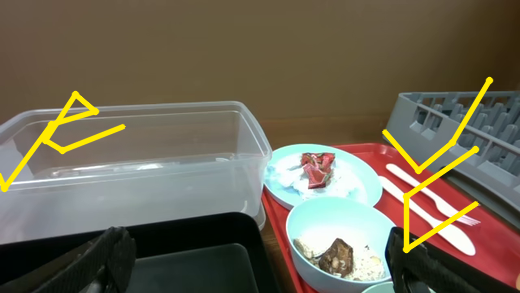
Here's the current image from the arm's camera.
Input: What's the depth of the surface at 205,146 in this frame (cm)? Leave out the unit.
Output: 45.5
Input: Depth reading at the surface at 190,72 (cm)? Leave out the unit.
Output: 54.6
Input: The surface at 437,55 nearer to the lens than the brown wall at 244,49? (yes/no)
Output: No
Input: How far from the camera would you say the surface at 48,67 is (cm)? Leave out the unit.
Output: 47.5
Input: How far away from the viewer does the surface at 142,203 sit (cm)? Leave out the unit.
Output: 27.1
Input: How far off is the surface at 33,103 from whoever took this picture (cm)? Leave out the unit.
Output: 49.8
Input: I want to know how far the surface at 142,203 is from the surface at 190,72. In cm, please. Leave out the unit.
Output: 34.9
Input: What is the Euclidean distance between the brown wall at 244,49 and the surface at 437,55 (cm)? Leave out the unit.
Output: 52.3
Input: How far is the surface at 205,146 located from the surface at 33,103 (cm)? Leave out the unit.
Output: 35.1
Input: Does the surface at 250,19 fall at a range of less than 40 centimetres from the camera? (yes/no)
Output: No
